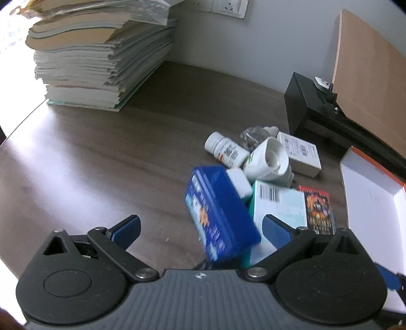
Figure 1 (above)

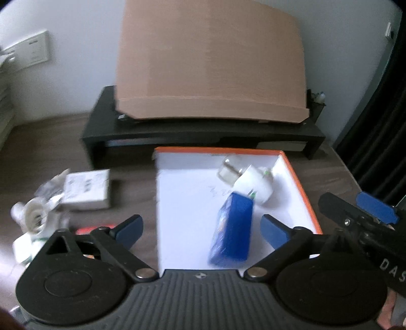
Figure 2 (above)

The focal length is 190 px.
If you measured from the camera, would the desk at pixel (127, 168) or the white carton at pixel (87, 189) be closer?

the white carton

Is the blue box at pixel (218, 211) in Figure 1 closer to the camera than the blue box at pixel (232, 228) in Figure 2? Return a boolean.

true

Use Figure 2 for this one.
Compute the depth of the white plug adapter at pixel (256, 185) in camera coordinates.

285 millimetres

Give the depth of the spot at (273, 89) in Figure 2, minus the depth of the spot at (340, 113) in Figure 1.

67 millimetres

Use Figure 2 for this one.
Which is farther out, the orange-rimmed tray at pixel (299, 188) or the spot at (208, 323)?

the orange-rimmed tray at pixel (299, 188)

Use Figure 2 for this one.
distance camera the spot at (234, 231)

209 millimetres

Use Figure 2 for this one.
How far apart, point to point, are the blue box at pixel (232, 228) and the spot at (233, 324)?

177 millimetres

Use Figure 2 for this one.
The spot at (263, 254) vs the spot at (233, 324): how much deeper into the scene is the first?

213 millimetres

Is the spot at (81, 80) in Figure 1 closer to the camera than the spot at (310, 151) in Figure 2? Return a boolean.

true

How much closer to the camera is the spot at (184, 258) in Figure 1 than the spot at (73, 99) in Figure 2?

201 millimetres

